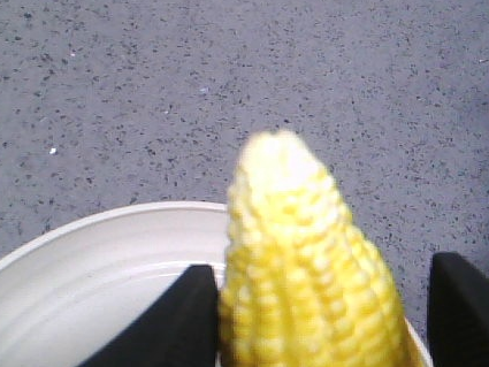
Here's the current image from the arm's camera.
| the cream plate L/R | left |
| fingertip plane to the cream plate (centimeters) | 8 |
